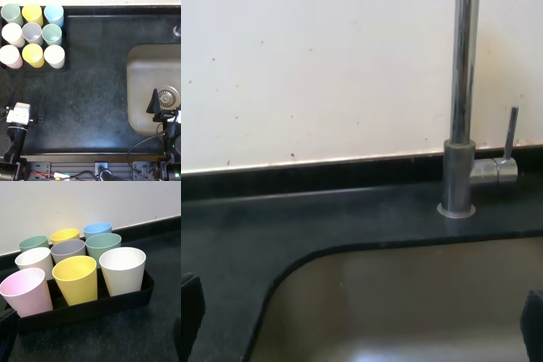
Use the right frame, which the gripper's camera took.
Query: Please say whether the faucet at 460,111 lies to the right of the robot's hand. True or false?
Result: true
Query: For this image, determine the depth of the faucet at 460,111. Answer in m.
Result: Approximately 0.375m.
